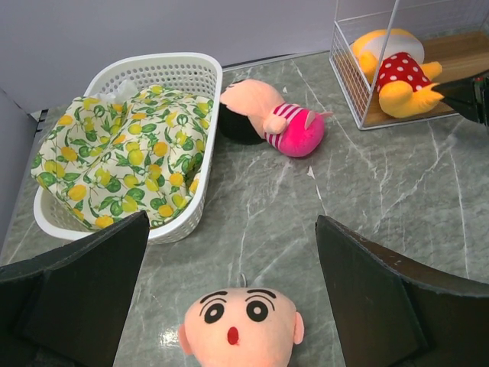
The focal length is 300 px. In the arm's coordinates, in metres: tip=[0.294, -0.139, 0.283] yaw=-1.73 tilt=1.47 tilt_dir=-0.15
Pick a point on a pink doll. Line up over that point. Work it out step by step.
Pink doll: at (234, 326)
Spot straight below the gripper: (255, 303)
Error right in the image ≈ -0.020 m
Error up in the image ≈ -0.023 m
Image right, in the arm's axes = (cos(yaw), sin(yaw)) = (cos(-1.73), sin(-1.73)) = (-0.159, -0.987)
Image up, in the arm's axes = (-sin(yaw), cos(yaw)) = (0.987, -0.159)
Move = error right × image right + error up × image up = -0.020 × (-0.159, -0.987) + (-0.023) × (0.987, -0.159) = (-0.020, 0.023) m
Goal = tip + move = (0.294, -0.139) + (-0.020, 0.023) = (0.274, -0.116) m
Length of the move = √((-0.020)² + 0.023²) = 0.030 m
Lined up already (within 0.02 m)? 0.030 ≥ 0.02, so no
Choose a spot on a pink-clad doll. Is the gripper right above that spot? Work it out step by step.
Pink-clad doll: at (294, 129)
Spot straight below the gripper: (255, 303)
Error right in the image ≈ 0.058 m
Error up in the image ≈ 0.244 m
Image right, in the arm's axes = (cos(yaw), sin(yaw)) = (cos(-1.73), sin(-1.73)) = (-0.159, -0.987)
Image up, in the arm's axes = (-sin(yaw), cos(yaw)) = (0.987, -0.159)
Move = error right × image right + error up × image up = 0.058 × (-0.159, -0.987) + 0.244 × (0.987, -0.159) = (0.232, -0.096) m
Goal = tip + move = (0.294, -0.139) + (0.232, -0.096) = (0.526, -0.235) m
Length of the move = √(0.232² + (-0.096)²) = 0.251 m
Lined up (within 0.02 m)? 0.251 ≥ 0.02, so no
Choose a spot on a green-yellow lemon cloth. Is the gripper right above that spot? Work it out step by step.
Green-yellow lemon cloth: at (111, 160)
Spot straight below the gripper: (255, 303)
Error right in the image ≈ -0.198 m
Error up in the image ≈ 0.186 m
Image right, in the arm's axes = (cos(yaw), sin(yaw)) = (cos(-1.73), sin(-1.73)) = (-0.159, -0.987)
Image up, in the arm's axes = (-sin(yaw), cos(yaw)) = (0.987, -0.159)
Move = error right × image right + error up × image up = -0.198 × (-0.159, -0.987) + 0.186 × (0.987, -0.159) = (0.215, 0.166) m
Goal = tip + move = (0.294, -0.139) + (0.215, 0.166) = (0.509, 0.027) m
Length of the move = √(0.215² + 0.166²) = 0.272 m
Lined up (within 0.02 m)? 0.272 ≥ 0.02, so no
